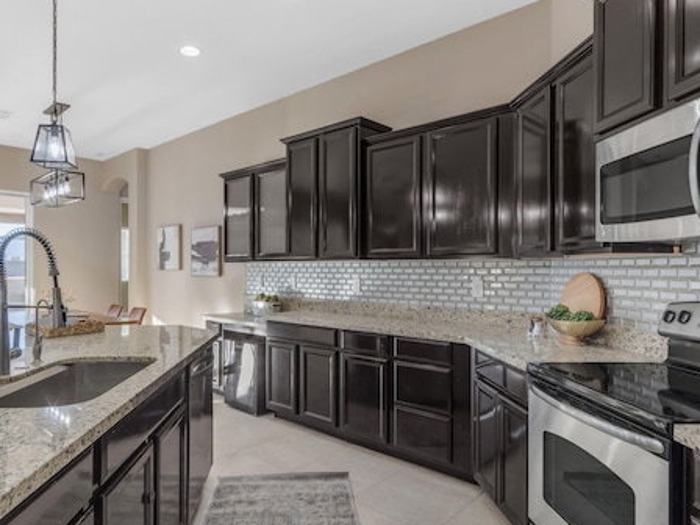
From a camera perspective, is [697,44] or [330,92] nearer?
[697,44]

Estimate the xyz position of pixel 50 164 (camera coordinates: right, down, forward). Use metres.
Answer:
(-2.30, -0.75, 3.29)

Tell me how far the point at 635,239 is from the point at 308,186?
2.68 meters

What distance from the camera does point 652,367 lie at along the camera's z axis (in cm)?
201

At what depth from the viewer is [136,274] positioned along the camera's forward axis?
6.68 metres

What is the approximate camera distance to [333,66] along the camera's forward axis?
13.6ft

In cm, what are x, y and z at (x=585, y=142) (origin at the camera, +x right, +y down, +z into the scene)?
(111, -57, 231)

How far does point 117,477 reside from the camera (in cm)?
132

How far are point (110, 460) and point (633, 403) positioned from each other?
5.25 ft

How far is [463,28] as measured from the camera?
3.56 m

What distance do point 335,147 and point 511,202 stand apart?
157cm

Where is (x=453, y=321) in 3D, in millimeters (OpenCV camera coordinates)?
(774, 450, 3554)

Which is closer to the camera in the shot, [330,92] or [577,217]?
[577,217]

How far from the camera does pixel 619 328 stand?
2.48 meters

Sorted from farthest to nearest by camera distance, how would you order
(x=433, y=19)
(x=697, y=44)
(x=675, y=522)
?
(x=433, y=19) > (x=697, y=44) > (x=675, y=522)

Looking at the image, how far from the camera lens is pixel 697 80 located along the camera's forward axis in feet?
5.26

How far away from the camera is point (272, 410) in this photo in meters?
4.04

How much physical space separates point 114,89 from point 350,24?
2.67 meters

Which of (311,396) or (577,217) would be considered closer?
(577,217)

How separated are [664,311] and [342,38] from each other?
9.54 ft

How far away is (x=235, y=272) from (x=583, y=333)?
3.87 meters

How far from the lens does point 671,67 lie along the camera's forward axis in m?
1.72

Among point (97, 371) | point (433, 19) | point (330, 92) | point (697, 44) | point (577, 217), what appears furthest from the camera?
point (330, 92)
